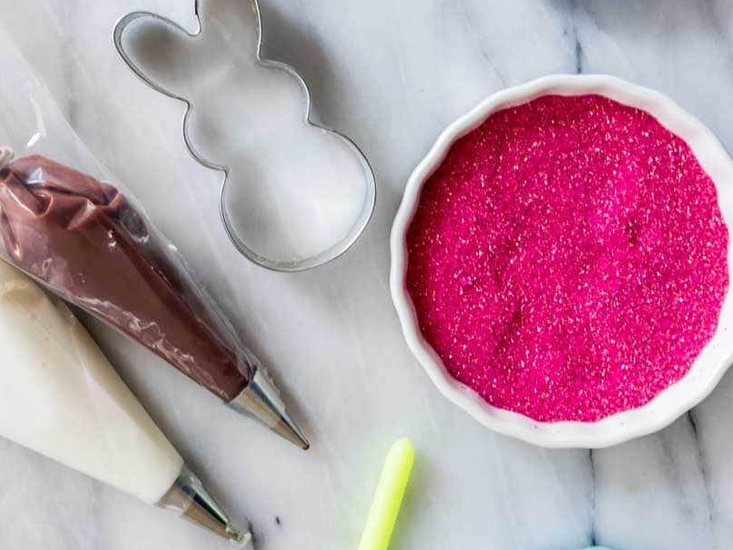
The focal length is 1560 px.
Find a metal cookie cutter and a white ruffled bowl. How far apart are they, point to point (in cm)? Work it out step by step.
Metal cookie cutter: at (252, 128), depth ≈ 53.6 cm
White ruffled bowl: at (728, 313), depth ≈ 51.5 cm
Gap across the image ≈ 16.9 cm
Depth gap = 53.6 - 51.5 = 2.1 cm
Total distance = √(gap across the image² + depth gap²) = √(16.9² + 2.1²) = 17.0 cm
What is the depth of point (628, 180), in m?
0.517
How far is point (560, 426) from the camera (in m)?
0.516
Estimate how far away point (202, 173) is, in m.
0.549
